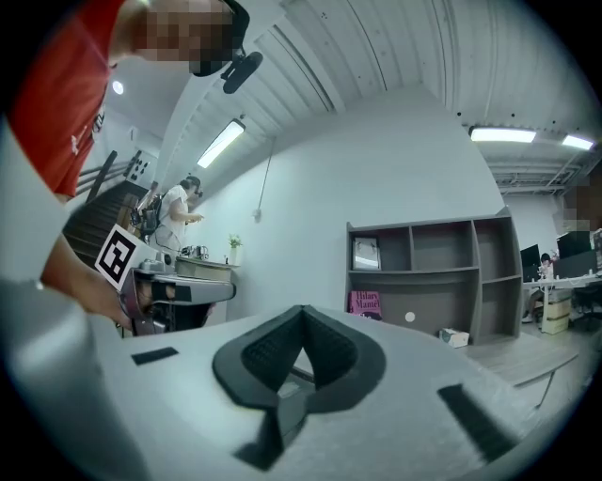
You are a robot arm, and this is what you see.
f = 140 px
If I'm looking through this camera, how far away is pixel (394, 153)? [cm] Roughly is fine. ~85 cm
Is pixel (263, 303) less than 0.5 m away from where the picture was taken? no
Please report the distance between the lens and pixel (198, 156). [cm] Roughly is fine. ~234 cm
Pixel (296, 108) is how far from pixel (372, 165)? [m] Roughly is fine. ~1.49 m
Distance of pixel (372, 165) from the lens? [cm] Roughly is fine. ~92 cm
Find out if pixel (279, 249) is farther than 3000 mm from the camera no
